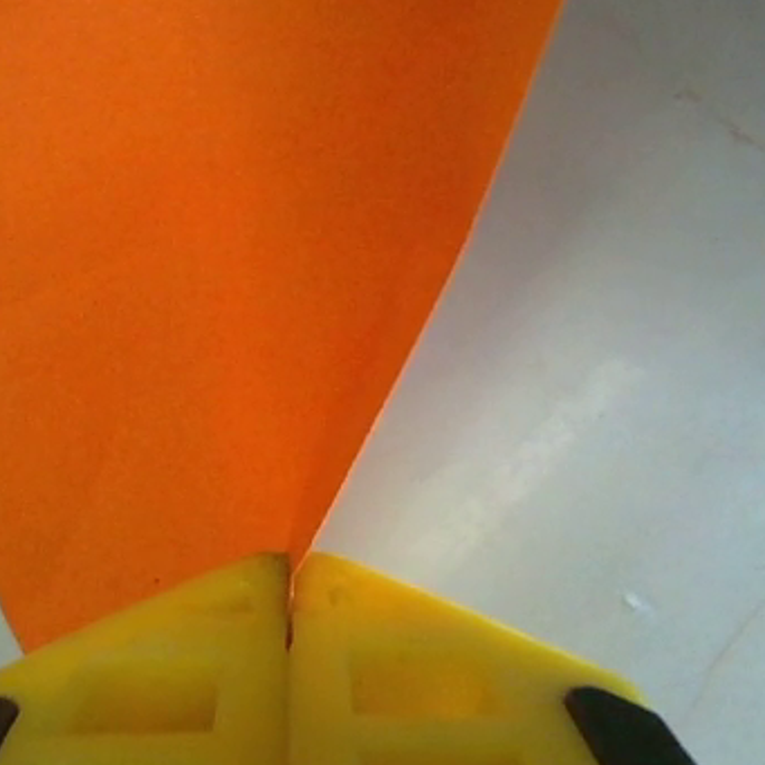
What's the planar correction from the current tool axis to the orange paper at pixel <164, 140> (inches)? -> Move the gripper 0.6 in to the left and 1.6 in up.
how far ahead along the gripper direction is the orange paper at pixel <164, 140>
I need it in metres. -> About 0.033 m.
